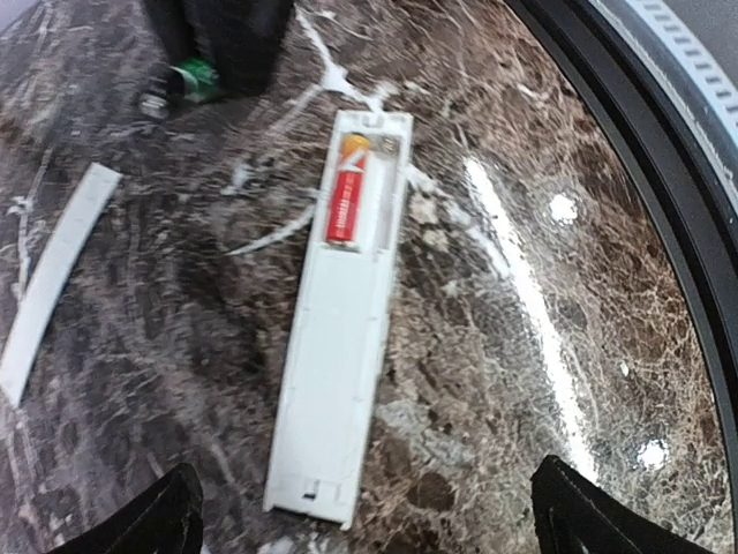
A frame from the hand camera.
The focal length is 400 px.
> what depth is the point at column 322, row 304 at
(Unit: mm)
About 128 millimeters.
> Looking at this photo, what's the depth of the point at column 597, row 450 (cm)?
About 12.2 centimeters.
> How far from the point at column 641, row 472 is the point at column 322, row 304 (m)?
About 0.142 meters.
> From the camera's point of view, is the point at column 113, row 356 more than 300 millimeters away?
No.
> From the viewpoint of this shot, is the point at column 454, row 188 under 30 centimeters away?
Yes.
